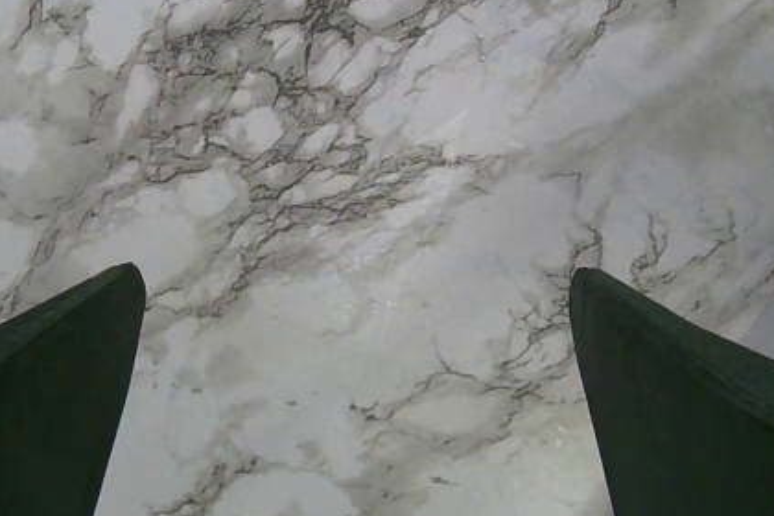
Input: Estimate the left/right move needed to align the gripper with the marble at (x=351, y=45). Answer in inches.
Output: 0.4 in to the left.
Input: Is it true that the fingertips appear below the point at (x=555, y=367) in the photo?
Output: No.
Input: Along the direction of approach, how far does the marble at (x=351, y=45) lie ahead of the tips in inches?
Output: 7.6 in.
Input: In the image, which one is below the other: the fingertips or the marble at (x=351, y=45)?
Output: The fingertips.
